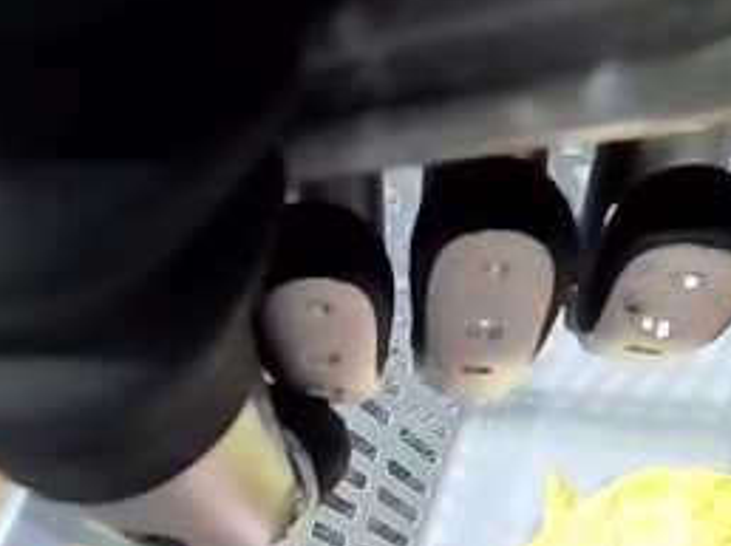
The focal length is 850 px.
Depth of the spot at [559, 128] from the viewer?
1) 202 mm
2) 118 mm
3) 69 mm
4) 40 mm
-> 3
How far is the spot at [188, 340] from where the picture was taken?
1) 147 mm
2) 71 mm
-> 2
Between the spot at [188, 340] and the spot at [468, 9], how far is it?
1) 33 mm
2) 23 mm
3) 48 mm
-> 1
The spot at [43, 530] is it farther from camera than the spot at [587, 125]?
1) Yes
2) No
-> 1
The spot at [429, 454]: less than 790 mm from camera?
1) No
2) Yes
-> 2
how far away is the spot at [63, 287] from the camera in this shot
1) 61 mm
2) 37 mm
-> 1
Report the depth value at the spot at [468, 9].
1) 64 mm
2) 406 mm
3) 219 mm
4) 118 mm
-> 1
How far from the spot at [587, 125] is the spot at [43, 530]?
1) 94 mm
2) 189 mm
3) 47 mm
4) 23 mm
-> 2
